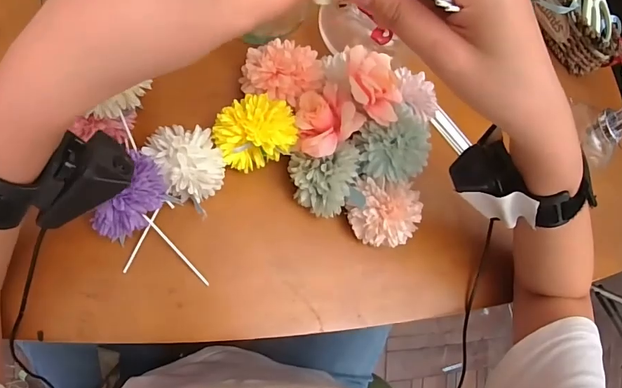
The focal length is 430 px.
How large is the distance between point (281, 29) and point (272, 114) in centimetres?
9.6

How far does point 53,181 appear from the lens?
0.618 ft

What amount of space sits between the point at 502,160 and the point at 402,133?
0.292ft

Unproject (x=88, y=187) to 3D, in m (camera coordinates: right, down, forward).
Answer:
(-0.110, -0.004, 0.195)

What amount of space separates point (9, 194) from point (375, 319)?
298 mm

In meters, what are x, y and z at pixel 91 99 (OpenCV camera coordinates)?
(-0.080, -0.037, 0.143)

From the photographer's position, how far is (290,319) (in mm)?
335

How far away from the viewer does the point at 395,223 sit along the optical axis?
1.091 feet

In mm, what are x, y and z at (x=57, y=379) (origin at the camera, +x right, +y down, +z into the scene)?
(-334, 257, 472)

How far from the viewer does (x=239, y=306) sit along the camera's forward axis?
326mm

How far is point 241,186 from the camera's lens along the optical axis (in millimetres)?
336

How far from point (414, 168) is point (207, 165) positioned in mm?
165

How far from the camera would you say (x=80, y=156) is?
194 millimetres

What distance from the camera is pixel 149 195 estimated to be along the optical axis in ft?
0.911

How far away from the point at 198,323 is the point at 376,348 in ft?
1.200

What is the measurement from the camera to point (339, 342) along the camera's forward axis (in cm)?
54.3

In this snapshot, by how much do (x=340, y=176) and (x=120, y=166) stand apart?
165 mm

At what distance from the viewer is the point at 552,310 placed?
34.2cm
